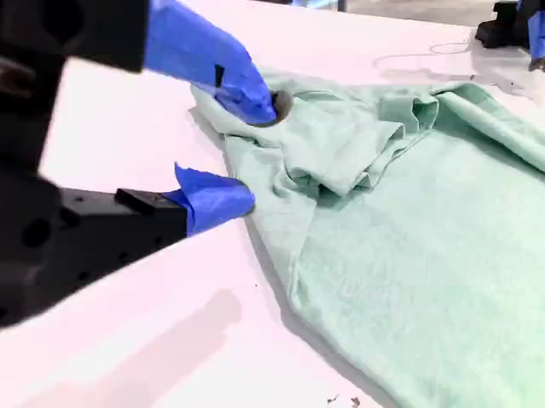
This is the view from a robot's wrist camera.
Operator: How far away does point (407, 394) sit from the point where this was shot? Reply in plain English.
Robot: 115 millimeters, roughly.
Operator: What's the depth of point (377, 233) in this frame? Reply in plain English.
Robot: Around 170 millimeters.
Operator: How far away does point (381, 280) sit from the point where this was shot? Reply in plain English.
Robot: I'd estimate 149 millimeters.
